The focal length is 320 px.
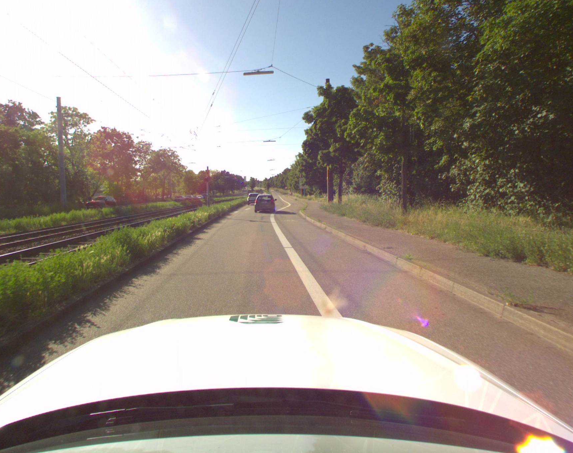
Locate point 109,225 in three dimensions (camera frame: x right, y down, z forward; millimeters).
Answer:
(-9473, -51, 16226)

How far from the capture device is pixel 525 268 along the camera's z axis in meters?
6.24

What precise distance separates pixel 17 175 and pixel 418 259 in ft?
122

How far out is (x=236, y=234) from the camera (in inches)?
482

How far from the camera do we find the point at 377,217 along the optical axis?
44.3ft

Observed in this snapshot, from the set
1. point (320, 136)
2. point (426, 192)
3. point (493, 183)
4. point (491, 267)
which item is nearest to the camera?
point (491, 267)

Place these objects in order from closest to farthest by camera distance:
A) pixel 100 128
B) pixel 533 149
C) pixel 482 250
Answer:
pixel 482 250, pixel 533 149, pixel 100 128

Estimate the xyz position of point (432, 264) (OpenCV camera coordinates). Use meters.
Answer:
(2.76, 0.68, 6.66)

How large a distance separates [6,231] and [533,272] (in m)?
16.7

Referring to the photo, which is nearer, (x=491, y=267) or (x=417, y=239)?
(x=491, y=267)

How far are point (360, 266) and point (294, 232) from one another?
6.13m

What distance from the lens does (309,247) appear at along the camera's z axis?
937 centimetres

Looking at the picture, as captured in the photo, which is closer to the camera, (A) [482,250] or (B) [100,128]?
(A) [482,250]

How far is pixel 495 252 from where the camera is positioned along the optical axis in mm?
7151

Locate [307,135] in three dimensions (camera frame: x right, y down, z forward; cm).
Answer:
(153, -717, 2530)

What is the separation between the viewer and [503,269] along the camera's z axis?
6.17 meters

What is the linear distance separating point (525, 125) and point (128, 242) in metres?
12.9

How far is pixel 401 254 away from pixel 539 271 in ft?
7.52

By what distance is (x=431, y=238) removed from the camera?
994cm

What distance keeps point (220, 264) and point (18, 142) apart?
29668 millimetres

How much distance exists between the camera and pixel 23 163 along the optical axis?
29.2 m

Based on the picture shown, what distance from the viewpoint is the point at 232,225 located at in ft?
52.9

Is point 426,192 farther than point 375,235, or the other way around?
point 426,192
